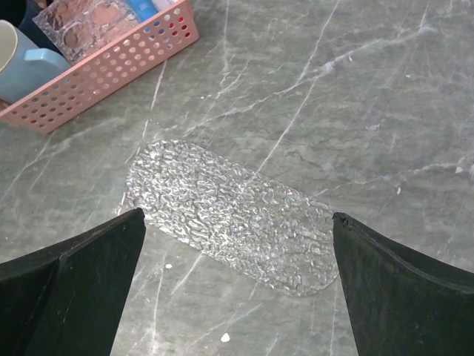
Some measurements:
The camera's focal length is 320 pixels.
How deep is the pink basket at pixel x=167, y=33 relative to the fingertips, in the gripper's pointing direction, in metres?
0.335 metres

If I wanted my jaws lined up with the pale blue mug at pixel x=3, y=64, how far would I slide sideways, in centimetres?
27.5 centimetres left

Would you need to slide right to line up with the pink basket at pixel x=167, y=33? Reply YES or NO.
NO

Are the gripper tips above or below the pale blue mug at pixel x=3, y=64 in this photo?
below

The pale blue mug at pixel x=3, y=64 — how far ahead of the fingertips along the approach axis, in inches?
9.8 inches

